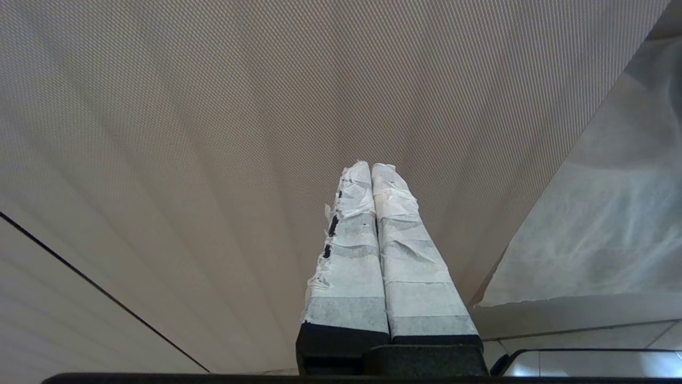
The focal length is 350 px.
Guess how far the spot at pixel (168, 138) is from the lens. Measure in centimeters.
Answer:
Maybe 21.4 centimeters.
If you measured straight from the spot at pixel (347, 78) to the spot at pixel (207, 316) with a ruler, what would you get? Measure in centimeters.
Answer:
I'd say 36.2 centimeters.
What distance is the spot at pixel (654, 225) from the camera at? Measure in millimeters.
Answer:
Maybe 384 millimeters.
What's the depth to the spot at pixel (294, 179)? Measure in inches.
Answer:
Approximately 9.8 inches.
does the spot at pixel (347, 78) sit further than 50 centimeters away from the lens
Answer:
no
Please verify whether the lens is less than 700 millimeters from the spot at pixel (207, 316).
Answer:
yes
